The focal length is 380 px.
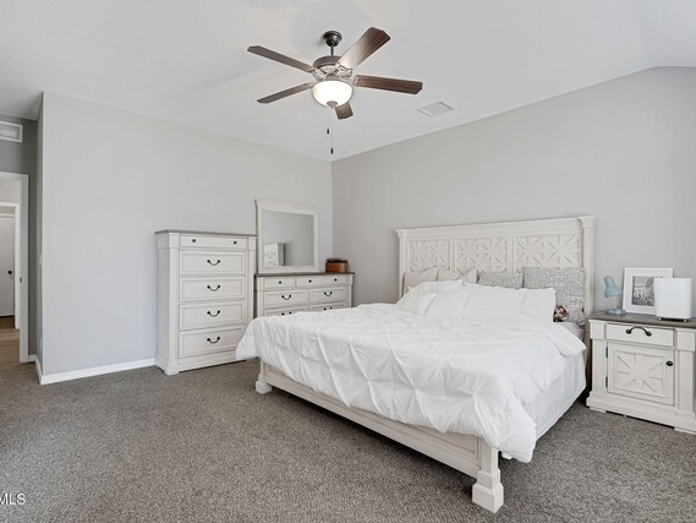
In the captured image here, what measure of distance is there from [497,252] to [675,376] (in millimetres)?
1720

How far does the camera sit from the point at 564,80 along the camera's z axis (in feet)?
10.9

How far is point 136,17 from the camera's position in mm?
2404

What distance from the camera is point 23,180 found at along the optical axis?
402 centimetres

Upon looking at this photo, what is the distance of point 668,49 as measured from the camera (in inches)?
111

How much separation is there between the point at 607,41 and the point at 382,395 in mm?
2894

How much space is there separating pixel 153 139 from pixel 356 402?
11.7 feet

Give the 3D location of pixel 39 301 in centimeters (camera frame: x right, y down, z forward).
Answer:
(-313, 41, 371)

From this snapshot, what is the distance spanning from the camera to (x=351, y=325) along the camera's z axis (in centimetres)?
284

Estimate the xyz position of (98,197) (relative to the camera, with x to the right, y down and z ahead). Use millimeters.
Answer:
(-2519, -641, 3713)

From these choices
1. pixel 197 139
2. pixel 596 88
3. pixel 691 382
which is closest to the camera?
pixel 691 382

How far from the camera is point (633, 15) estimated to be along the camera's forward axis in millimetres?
2459

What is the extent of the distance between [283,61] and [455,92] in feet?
6.28

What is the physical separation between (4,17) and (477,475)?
153 inches

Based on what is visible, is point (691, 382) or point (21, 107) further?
point (21, 107)

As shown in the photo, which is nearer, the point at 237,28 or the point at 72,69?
the point at 237,28

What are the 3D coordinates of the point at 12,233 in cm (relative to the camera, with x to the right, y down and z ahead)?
(-673, -56, 731)

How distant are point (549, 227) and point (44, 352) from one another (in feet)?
16.0

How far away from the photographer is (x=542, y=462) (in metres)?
2.22

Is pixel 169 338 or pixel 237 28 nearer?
pixel 237 28

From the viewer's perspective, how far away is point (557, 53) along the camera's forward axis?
9.53 ft

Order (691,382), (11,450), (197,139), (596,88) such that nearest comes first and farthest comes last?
1. (11,450)
2. (691,382)
3. (596,88)
4. (197,139)

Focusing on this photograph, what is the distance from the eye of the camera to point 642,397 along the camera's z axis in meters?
2.83
